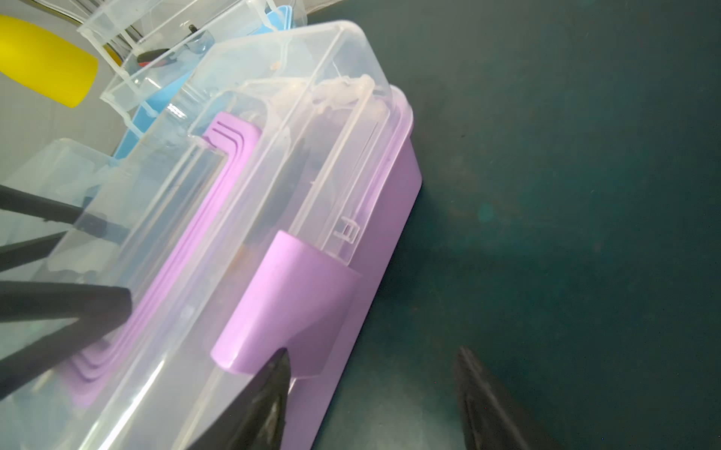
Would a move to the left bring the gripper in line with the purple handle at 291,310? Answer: Yep
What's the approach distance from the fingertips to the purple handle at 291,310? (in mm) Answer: About 16 millimetres
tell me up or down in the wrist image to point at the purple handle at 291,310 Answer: Up
